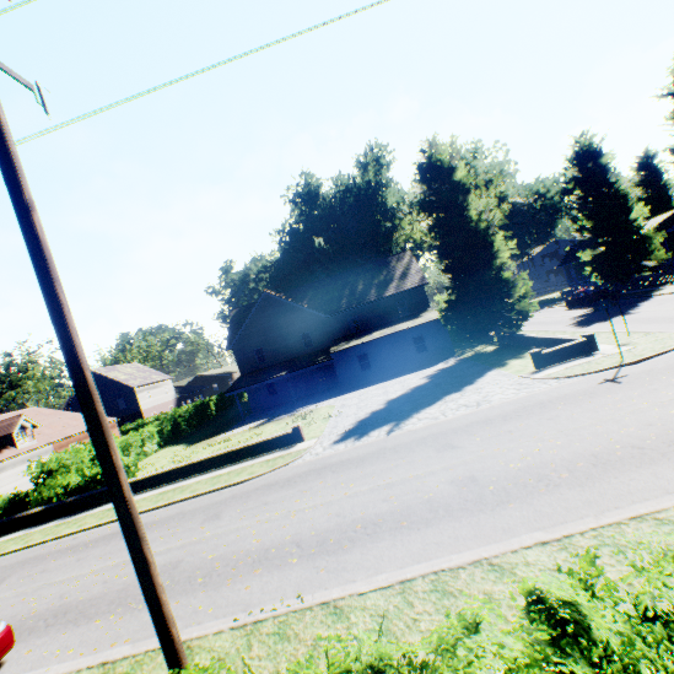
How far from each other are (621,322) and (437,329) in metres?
13.2

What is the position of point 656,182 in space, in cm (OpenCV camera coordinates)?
(4990, -2410, 6034)

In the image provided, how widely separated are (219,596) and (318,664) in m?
3.68

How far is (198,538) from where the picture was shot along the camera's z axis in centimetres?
1173

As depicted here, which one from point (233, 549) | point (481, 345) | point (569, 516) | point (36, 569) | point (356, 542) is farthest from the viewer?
point (481, 345)

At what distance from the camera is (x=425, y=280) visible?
3828 centimetres

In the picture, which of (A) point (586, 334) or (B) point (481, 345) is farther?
(B) point (481, 345)

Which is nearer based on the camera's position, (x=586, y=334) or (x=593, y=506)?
(x=593, y=506)

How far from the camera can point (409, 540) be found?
25.9 feet

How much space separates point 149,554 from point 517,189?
259 feet

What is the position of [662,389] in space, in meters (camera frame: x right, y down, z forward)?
(9.52, 1.54, 11.21)

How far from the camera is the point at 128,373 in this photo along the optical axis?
6108 cm

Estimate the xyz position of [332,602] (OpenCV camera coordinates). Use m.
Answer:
(-0.07, 4.53, 6.65)

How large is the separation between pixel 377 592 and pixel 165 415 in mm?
52511

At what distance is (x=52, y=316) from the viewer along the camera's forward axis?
4518mm

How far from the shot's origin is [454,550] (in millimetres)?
7113

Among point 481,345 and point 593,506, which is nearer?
point 593,506

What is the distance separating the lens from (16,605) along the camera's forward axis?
442 inches

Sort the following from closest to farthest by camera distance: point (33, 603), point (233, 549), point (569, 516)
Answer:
1. point (569, 516)
2. point (233, 549)
3. point (33, 603)

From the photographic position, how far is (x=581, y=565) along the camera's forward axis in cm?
338

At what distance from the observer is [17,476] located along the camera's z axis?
36582mm

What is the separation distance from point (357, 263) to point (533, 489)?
135 feet

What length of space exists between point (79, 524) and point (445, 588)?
18.0 metres
